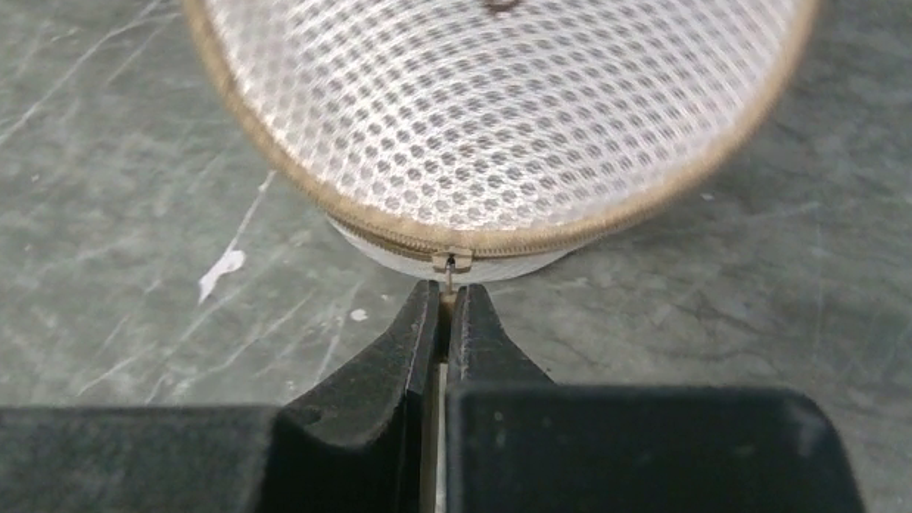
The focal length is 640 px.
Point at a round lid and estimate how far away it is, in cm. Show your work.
Position in the image: (500, 39)
Edges: (205, 61), (796, 61)
Span in pixels = 796 - 205 = 591 px
True span ≈ 13.6 cm
Depth = focal length · true span / span in pixels = 640 · 13.6 / 591 = 14.7 cm
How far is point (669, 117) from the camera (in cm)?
13.9
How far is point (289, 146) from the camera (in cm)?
15.1
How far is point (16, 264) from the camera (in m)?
0.366
